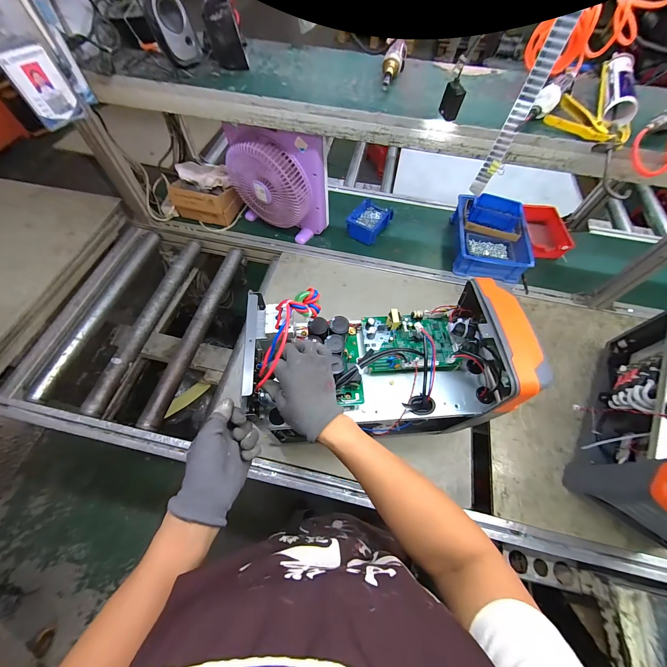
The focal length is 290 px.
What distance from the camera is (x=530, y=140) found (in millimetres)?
568

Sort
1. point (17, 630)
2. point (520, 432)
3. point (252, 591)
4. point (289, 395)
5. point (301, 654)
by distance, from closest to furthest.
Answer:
point (301, 654)
point (252, 591)
point (289, 395)
point (520, 432)
point (17, 630)

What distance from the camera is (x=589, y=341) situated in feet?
2.698

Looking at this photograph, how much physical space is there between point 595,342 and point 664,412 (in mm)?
362

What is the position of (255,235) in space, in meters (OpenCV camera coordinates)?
(-0.269, -0.338, 0.985)

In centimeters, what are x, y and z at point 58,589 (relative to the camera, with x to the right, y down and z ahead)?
(-107.0, 99.7, 111.6)

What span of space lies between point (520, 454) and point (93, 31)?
4.433 ft

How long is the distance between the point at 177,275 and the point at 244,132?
0.459 metres

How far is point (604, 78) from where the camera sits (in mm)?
623

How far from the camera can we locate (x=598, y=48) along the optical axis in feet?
2.243

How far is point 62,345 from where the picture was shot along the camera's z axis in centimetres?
77.9

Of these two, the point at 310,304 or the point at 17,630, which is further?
the point at 17,630

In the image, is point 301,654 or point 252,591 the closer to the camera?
point 301,654

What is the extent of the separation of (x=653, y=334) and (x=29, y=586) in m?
2.253

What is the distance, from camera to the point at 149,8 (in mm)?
585

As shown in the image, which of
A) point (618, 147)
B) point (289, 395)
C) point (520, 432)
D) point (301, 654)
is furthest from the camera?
point (520, 432)

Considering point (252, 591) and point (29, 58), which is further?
point (29, 58)

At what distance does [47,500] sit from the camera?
1.269 meters

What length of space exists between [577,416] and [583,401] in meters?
0.054

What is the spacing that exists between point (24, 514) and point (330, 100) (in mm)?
1958

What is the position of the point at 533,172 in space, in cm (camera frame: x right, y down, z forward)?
(81.3, -65.1, 116.2)

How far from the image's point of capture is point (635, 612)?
20.68 inches

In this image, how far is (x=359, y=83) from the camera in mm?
654
